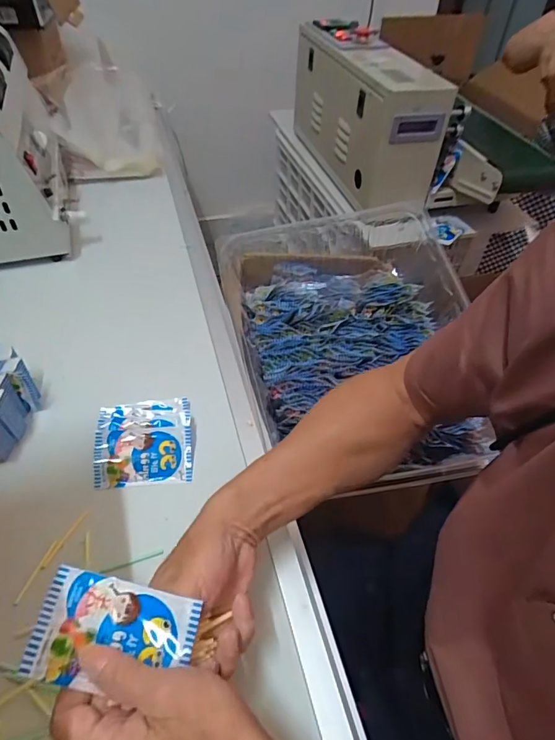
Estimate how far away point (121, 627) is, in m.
0.28
